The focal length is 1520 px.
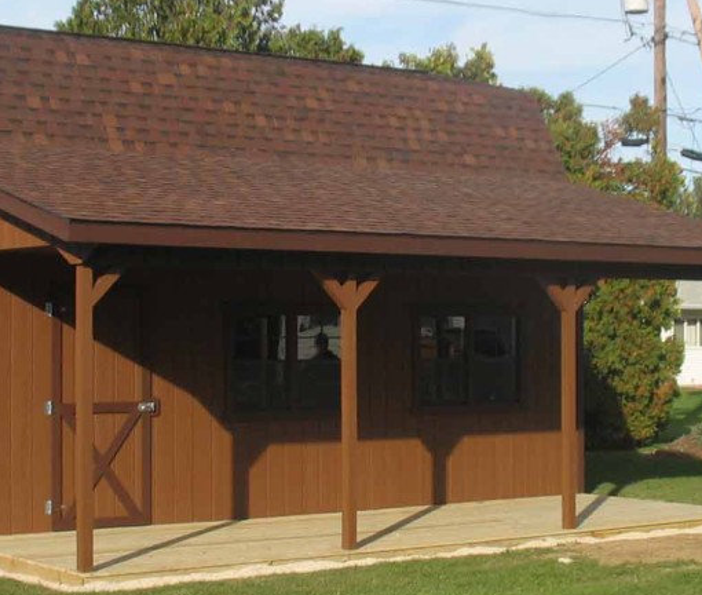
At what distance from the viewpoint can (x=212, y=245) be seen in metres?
11.1

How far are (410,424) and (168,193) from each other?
4.58 metres

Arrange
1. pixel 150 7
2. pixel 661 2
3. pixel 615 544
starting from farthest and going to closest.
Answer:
pixel 150 7
pixel 661 2
pixel 615 544

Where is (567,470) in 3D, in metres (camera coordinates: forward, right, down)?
(13.59, 1.92, 1.53)

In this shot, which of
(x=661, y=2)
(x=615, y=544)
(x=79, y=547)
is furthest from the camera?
(x=661, y=2)

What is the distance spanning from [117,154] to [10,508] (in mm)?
3300

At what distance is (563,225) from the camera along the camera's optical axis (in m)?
14.1

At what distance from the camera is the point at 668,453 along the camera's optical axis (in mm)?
22855

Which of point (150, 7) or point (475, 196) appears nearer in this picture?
point (475, 196)

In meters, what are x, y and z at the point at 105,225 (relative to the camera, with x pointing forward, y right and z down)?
(10.44, -1.70, -0.50)

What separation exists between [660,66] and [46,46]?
15.3 meters

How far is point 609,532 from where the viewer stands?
13.6 metres

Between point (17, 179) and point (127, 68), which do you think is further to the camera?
point (127, 68)

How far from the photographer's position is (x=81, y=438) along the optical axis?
10529 millimetres

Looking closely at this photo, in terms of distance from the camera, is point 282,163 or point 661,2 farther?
point 661,2

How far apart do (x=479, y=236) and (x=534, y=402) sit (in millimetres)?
4191

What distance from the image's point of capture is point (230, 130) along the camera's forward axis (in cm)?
1512

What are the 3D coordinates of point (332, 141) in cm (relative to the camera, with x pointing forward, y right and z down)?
(1586, -20, -163)

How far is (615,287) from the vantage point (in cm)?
2366

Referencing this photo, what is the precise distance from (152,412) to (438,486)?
3481mm

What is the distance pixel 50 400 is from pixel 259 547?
2340 mm

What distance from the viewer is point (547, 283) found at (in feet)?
45.1

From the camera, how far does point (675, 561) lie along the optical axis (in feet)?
38.5
